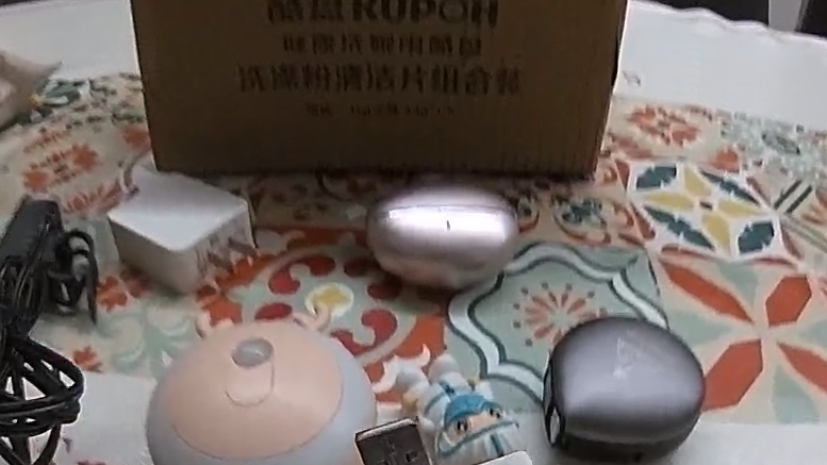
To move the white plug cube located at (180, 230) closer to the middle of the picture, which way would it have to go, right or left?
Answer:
right
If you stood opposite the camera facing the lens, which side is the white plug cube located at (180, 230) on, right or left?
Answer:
right
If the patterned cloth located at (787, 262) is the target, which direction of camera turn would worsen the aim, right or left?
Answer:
left
